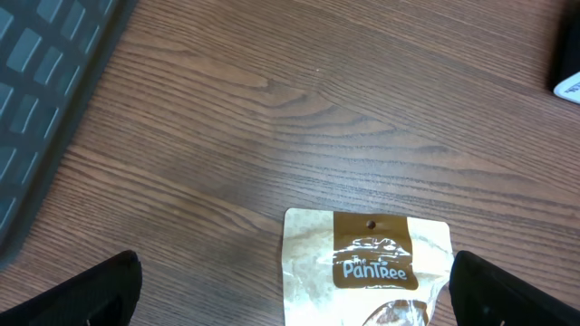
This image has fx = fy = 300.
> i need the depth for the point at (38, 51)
about 0.186 m
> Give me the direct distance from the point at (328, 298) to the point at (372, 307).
about 0.035 m
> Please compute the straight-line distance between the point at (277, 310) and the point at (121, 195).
about 0.173 m
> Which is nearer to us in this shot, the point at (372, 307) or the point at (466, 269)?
the point at (466, 269)
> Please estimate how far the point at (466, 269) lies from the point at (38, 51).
about 0.255 m
